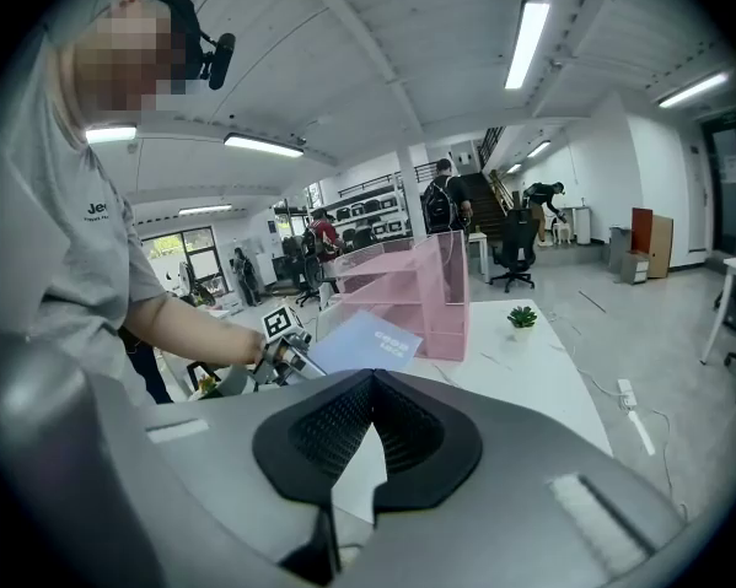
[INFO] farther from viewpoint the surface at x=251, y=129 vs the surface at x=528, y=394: The surface at x=251, y=129.
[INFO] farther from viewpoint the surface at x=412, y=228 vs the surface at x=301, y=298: The surface at x=301, y=298.
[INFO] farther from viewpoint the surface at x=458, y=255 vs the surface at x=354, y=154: The surface at x=354, y=154.
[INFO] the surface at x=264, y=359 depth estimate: 0.34 metres.
